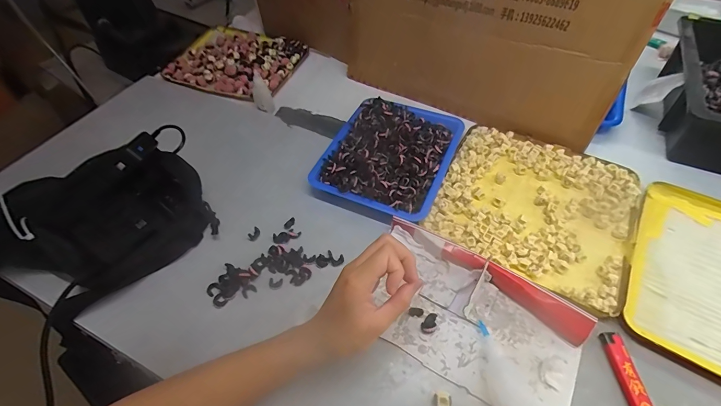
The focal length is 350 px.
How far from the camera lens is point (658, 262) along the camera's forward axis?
1.346 feet

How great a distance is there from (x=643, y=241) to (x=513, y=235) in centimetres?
15.2

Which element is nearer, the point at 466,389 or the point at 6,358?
the point at 466,389

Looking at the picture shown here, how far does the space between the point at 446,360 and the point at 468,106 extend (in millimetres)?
399

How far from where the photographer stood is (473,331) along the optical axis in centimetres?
37.3

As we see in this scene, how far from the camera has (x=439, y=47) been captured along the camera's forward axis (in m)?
0.552

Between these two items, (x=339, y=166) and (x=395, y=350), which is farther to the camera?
(x=339, y=166)

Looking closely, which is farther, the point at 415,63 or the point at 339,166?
the point at 415,63

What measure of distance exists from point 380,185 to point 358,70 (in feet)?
0.977

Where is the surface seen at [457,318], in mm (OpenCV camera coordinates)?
(106, 126, 382)

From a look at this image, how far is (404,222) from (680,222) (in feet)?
1.160

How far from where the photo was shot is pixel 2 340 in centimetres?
115.9

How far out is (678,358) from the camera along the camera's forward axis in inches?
13.98

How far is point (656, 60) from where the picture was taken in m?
0.676

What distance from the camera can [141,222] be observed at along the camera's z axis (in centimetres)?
40.4

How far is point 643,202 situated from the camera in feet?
1.498

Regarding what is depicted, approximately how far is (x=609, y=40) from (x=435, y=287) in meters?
0.382

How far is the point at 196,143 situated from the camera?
21.41 inches

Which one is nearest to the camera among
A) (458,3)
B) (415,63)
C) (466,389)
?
(466,389)

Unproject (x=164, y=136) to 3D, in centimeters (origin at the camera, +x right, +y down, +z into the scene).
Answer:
(-23.9, -8.1, 42.6)

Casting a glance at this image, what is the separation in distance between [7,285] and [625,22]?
0.809 meters

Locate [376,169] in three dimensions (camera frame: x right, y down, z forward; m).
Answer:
(0.021, -0.045, 0.472)

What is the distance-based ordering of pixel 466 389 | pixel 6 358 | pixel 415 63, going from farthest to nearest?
pixel 6 358 → pixel 415 63 → pixel 466 389
